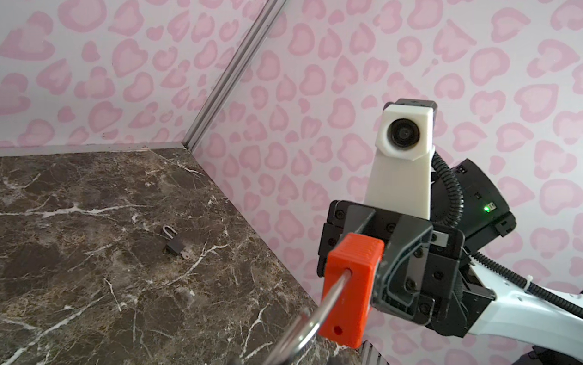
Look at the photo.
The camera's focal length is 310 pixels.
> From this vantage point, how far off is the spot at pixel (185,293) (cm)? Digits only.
53.6
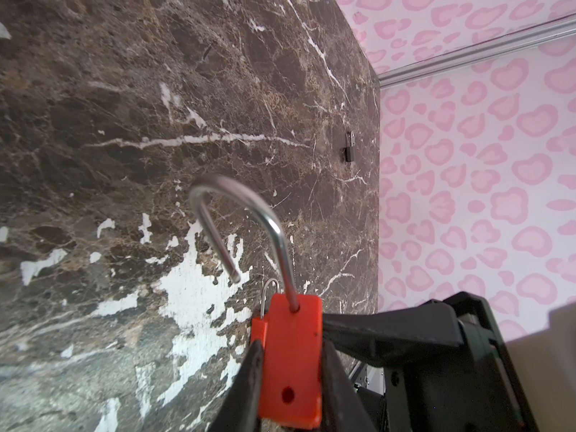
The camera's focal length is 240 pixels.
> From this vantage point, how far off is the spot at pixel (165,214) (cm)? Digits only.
18.8
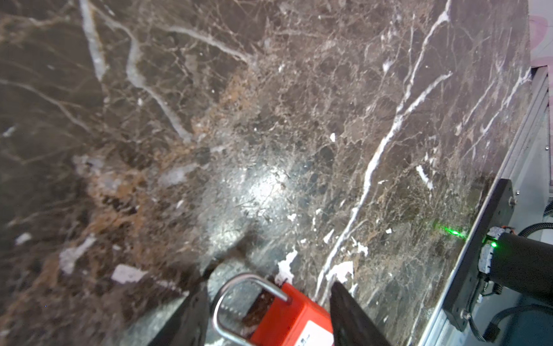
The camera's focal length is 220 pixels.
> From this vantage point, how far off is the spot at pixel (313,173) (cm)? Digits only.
13.1
